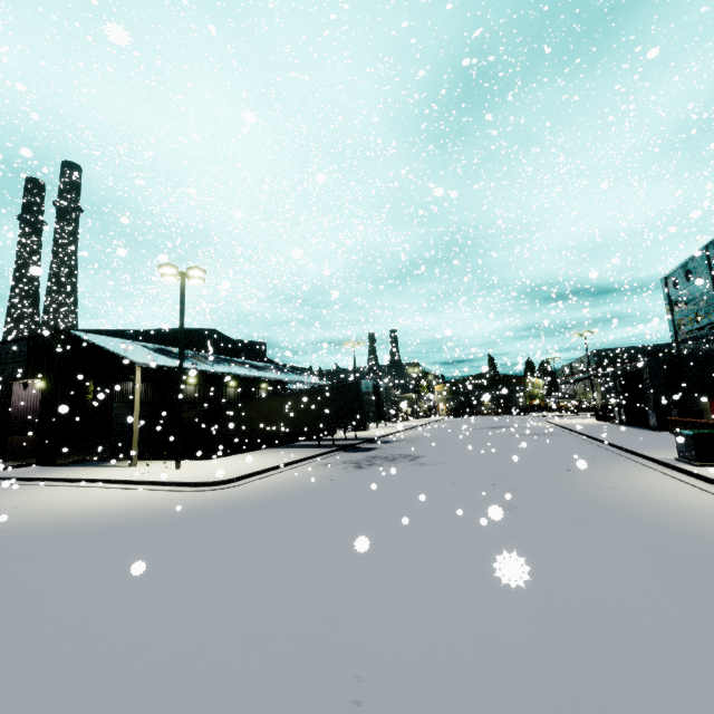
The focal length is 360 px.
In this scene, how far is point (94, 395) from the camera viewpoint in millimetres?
22641

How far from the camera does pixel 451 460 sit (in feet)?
57.5

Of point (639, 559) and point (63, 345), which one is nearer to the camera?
point (639, 559)

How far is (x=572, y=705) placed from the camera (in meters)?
3.12

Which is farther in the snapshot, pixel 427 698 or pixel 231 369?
pixel 231 369

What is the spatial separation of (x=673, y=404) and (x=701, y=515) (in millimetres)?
21034

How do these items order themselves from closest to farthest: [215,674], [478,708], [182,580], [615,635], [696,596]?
[478,708]
[215,674]
[615,635]
[696,596]
[182,580]

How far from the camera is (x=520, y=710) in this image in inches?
122

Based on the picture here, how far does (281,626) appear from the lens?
4488 millimetres

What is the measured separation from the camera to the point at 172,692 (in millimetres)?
3488

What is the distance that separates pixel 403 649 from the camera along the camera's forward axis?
3.94 metres

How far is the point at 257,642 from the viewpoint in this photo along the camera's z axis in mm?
4207

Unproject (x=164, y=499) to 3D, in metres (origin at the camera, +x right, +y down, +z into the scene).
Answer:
(-6.44, 4.76, 11.95)

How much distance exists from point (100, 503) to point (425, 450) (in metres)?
16.3

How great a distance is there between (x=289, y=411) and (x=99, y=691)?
21.2 metres

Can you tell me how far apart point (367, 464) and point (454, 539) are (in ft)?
34.3

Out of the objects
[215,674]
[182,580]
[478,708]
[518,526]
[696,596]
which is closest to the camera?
[478,708]

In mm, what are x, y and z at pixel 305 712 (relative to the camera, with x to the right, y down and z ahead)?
(-463, 3175, 3189)

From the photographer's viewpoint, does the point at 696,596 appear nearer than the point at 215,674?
No

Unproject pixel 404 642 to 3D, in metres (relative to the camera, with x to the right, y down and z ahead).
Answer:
(0.54, 3.25, 4.07)

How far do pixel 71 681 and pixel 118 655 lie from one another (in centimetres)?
44

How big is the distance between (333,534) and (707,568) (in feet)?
20.8

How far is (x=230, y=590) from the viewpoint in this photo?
18.0 ft
